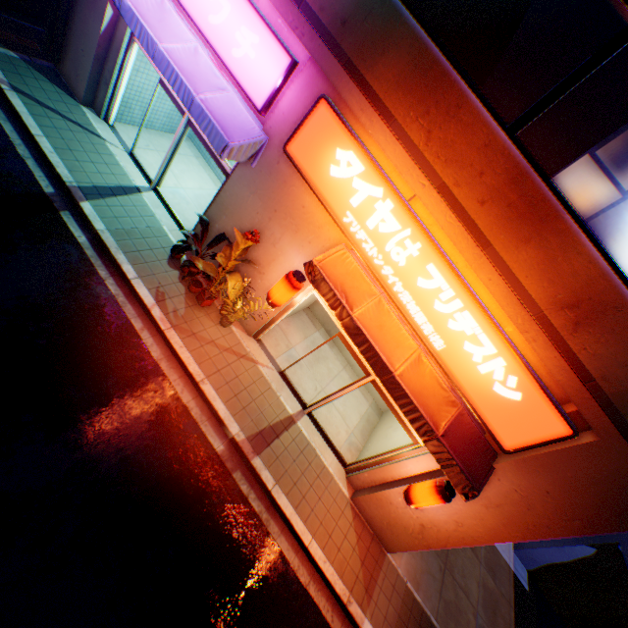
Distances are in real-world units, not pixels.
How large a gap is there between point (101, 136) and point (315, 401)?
9.27m

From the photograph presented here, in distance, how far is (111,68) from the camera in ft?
26.7

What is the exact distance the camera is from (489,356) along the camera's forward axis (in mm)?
5406

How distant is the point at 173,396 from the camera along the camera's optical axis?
6512 millimetres

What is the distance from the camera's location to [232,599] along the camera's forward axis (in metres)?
5.41

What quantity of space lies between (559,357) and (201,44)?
29.8 feet

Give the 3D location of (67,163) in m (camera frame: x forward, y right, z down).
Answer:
(7.46, -5.86, -3.58)

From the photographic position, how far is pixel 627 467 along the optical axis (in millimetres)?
4777

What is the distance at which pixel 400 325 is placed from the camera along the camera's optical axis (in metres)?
6.12

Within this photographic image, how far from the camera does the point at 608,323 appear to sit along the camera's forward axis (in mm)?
4395

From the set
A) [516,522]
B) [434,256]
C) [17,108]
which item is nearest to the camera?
[434,256]

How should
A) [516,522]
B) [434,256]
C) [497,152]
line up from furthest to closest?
[516,522] → [434,256] → [497,152]

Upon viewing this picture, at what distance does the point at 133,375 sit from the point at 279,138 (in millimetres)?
5566

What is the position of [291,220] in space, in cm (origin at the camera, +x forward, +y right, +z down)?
(678, -48, -202)

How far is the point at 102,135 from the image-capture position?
866cm

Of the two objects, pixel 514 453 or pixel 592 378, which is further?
pixel 514 453

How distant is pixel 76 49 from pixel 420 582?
16.4 m

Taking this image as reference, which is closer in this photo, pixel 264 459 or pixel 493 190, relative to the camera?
pixel 493 190

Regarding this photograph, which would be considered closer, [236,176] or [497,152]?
[497,152]

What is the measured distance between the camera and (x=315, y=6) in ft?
16.7

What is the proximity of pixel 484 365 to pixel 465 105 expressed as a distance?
4091mm

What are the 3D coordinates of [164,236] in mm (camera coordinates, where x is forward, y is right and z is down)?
(8273, -3943, -2030)

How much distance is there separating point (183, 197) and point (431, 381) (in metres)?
8.65
